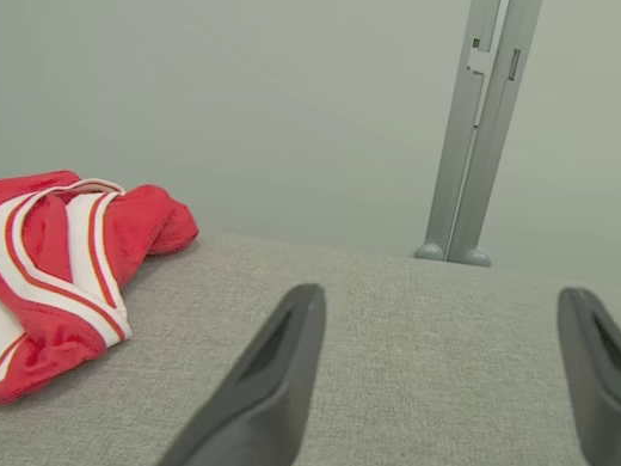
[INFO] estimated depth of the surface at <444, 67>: 67.5 centimeters
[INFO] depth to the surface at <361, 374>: 30.4 centimeters
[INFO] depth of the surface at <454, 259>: 77.0 centimeters
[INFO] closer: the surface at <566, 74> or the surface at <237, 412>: the surface at <237, 412>
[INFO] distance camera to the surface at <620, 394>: 7.1 centimeters
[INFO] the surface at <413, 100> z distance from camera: 69.4 centimeters
